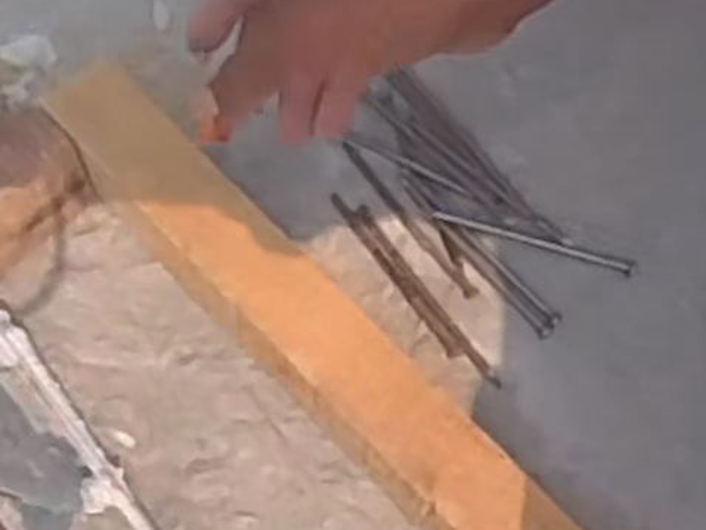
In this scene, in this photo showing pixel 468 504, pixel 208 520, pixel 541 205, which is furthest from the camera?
pixel 541 205

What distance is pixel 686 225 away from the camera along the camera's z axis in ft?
1.853

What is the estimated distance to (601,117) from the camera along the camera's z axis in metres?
0.587

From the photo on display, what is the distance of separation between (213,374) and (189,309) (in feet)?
0.110

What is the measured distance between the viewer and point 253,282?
0.494m

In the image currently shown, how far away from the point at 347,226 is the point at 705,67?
0.670ft

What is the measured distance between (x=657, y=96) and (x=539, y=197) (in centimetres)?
8.6

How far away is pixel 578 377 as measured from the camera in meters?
0.542

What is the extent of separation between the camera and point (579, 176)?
57.4cm

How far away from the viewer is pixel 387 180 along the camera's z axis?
57.6 centimetres

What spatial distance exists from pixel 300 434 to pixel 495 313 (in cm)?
10.8

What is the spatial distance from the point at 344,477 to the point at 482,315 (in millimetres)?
100

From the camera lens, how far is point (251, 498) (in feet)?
1.700

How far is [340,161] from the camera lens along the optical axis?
0.582 m

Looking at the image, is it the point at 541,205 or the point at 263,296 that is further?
the point at 541,205

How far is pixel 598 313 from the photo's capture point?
21.71 inches

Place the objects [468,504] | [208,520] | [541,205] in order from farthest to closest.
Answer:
[541,205], [208,520], [468,504]

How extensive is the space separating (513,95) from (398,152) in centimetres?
6.7

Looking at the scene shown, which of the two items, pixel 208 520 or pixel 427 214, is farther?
pixel 427 214

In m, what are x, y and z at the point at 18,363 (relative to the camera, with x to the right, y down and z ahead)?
(-0.150, 0.044, 0.518)

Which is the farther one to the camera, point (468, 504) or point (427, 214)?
point (427, 214)

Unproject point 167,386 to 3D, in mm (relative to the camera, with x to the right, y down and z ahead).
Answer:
(-86, 56, 537)

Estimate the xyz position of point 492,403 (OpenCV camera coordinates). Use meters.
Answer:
(0.065, 0.064, 0.535)
